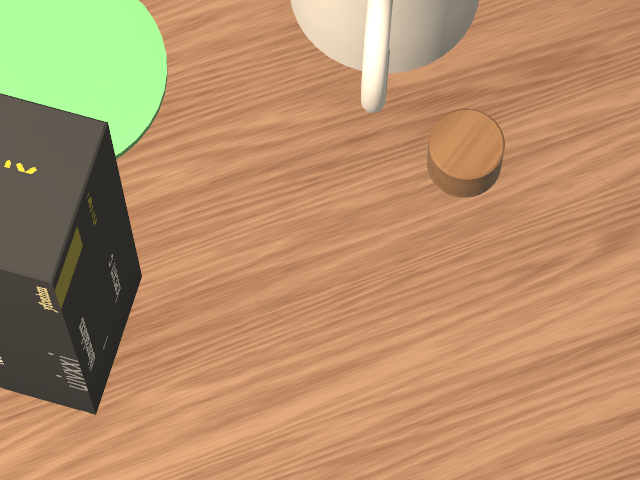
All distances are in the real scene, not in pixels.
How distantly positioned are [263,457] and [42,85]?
0.187 metres

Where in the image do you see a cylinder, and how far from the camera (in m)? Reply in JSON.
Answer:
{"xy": [465, 153], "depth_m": 0.998}

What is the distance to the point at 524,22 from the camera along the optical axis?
104.2cm

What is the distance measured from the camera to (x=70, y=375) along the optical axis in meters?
0.936

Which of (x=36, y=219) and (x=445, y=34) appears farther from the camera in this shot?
(x=445, y=34)

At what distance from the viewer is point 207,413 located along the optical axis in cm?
98.5

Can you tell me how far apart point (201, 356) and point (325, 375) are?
5.1 centimetres

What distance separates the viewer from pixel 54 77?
103.0cm

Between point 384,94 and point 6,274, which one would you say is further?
point 384,94

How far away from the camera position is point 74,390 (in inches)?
37.63

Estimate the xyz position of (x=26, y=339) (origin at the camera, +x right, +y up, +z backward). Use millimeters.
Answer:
(-109, -37, -904)

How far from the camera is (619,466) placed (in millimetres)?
977

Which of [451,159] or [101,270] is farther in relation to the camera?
[451,159]

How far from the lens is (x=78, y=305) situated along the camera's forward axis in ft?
2.897

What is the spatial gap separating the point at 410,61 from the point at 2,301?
0.241 m

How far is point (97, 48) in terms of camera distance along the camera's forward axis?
3.393 ft

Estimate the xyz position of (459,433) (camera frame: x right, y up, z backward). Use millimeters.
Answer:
(56, -78, -982)

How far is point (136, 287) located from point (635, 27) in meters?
0.242
